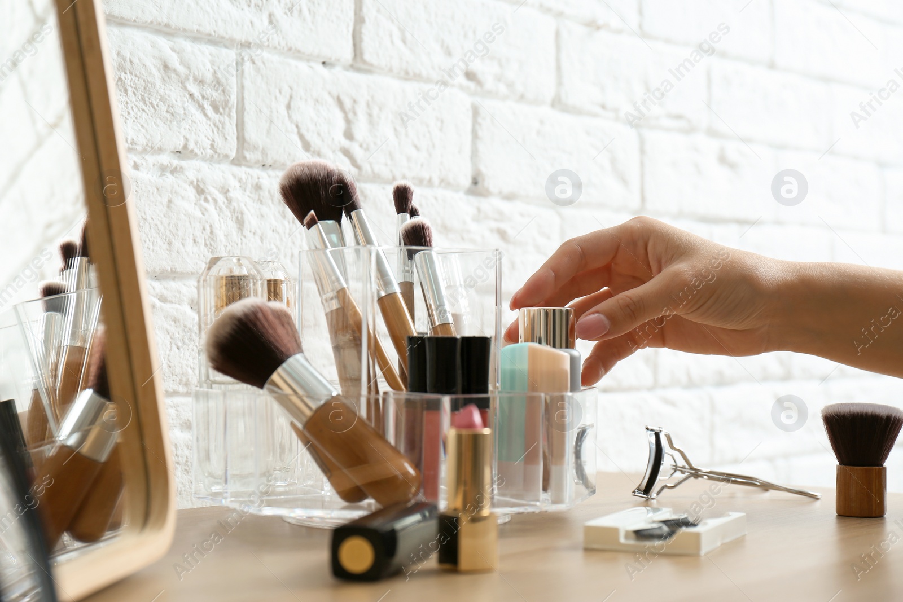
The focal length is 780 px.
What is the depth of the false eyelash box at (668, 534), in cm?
39.6
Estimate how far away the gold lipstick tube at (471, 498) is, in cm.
36.0
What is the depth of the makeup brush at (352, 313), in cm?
46.7
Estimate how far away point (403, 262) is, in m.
0.548
